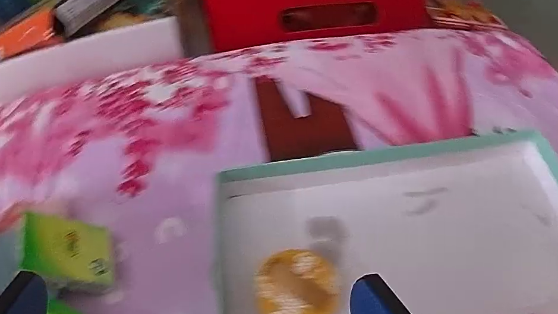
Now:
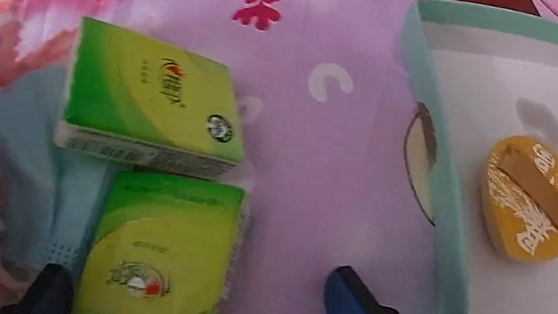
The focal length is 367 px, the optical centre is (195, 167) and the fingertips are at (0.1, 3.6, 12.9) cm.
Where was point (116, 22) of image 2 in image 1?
[47, 195]
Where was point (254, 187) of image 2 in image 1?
[121, 297]
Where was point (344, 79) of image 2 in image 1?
[179, 227]
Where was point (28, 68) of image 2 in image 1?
out of view
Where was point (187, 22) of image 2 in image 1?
[89, 194]
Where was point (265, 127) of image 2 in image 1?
[130, 262]
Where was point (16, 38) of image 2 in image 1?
out of view
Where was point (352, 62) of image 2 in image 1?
[187, 213]
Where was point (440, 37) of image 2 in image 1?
[245, 188]
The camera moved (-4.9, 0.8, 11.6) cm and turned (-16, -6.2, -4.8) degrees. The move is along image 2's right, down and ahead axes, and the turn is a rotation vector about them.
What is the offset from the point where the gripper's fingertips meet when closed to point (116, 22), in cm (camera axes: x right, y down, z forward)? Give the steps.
In image 1: (47, 195)
Lens distortion: too large to triangulate
Estimated depth ≈ 19.2 cm
Right of the camera ≈ -4.4 cm
Down from the camera ≈ -8.2 cm
Offset = (right, down, depth) - fingertips = (-4.4, -8.2, 19.2) - (0.1, 3.6, 12.9) = (-4.5, -11.8, 6.3) cm
If I closed now, would that point be between the fingertips? no
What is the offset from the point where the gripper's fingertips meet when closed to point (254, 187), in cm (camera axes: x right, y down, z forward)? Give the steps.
In image 1: (121, 297)
Lens distortion: too large to triangulate
Estimated depth ≈ 13.6 cm
Right of the camera = (x - centre x) × depth / focal length = (254 - 195) × 13.6 / 367 = 2.2 cm
Down from the camera = (y - centre y) × depth / focal length = (187 - 167) × 13.6 / 367 = 0.7 cm
Offset = (right, down, depth) - fingertips = (2.2, 0.7, 13.6) - (0.1, 3.6, 12.9) = (2.1, -2.9, 0.7) cm
If I closed now, would that point be between the fingertips? no
